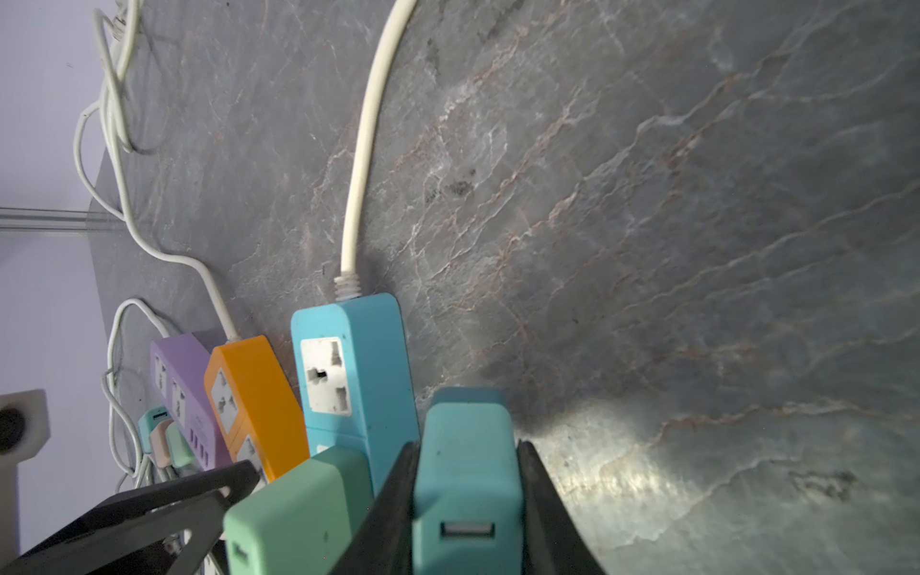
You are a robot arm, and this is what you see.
- How far past the fingertips, in the pointing direction, is the blue plug at x=346, y=336? In centimetres, please. Leave out the unit.
= 5.4
- Relative to my fingertips, how far to the side is the blue plug at x=346, y=336? In centimetres, please. Leave out the unit. Count right as positive.
= -5.0
